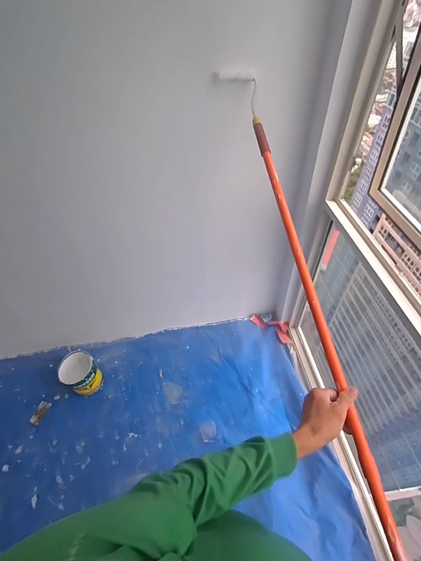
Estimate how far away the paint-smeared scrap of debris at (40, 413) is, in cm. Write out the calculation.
Edge pixels: (48, 402), (32, 426)
Actual size ≈ 15.2 cm
Size in pixels = √((48 - 32)² + (426 - 402)²) = 29 px
Focal length ≈ 280 px
Distance from the camera = focal length · actual size / size in pixels = 280 · 15.2 / 29 = 146.8 cm
